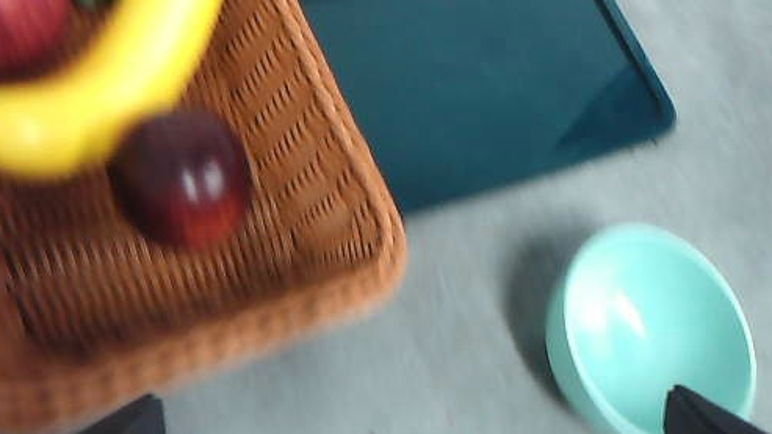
Turn the image upside down: which of the banana or the plum would now appear higher?
=> The plum
To get the banana more centred, should the arm rotate the camera a bit right?
=> No
